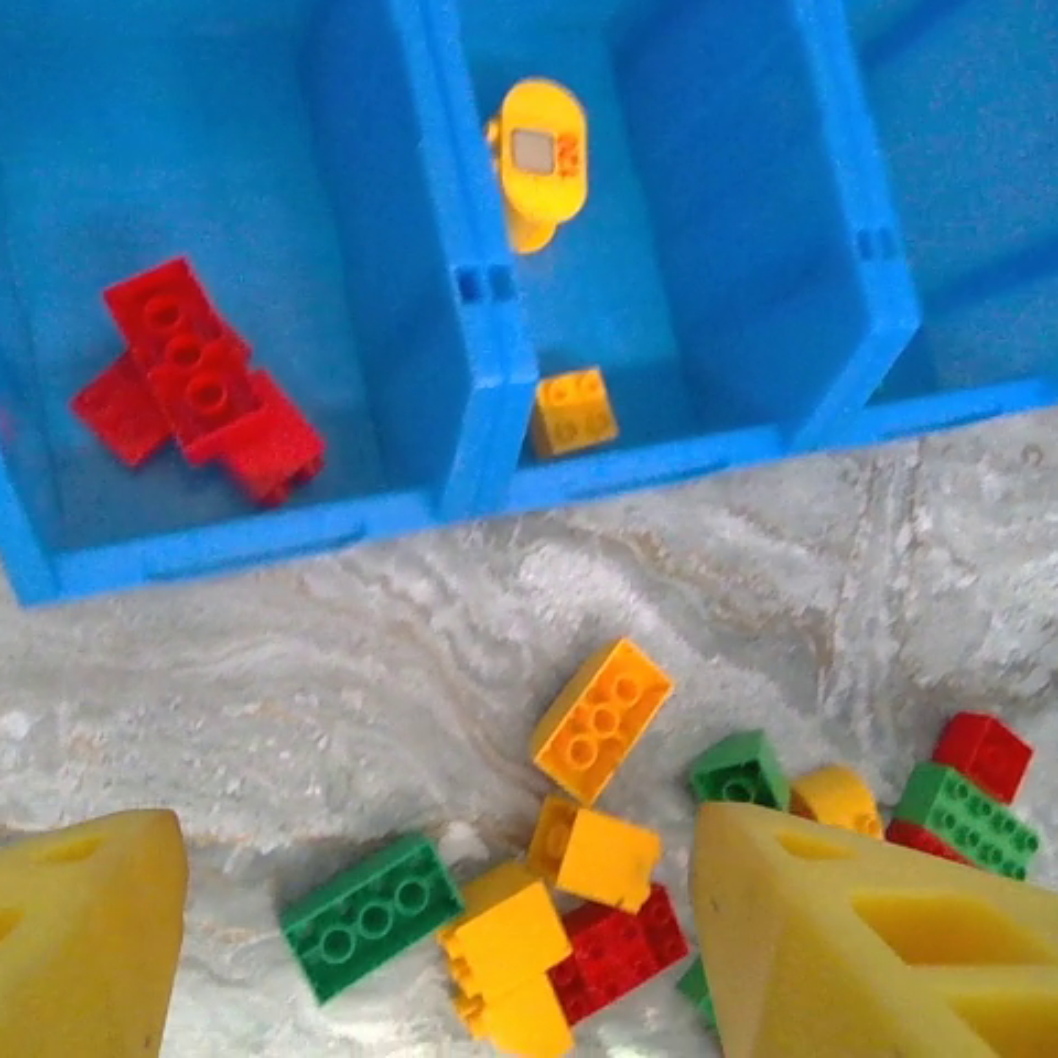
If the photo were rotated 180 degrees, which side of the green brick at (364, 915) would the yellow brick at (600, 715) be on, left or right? left
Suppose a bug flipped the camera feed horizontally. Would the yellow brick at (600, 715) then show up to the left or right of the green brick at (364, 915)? left
